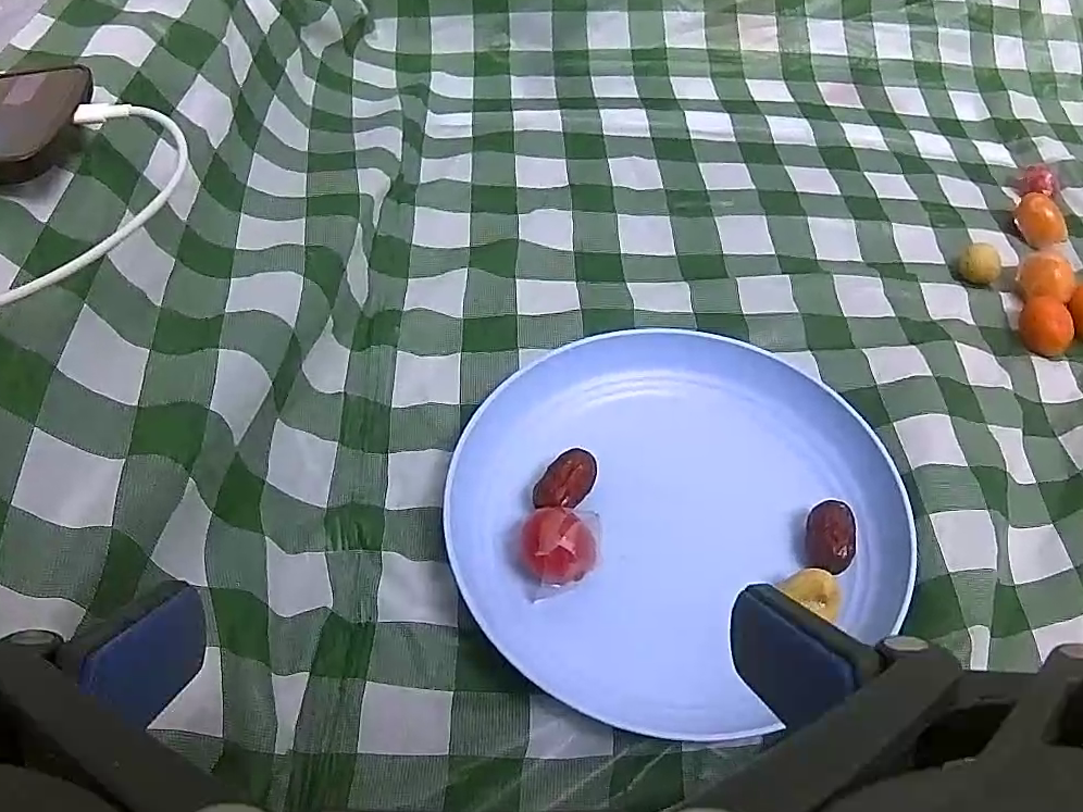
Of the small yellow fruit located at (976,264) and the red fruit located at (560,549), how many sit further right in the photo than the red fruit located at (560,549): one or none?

one

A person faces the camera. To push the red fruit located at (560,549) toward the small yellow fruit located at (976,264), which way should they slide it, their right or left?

left

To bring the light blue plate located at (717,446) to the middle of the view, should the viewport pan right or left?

right

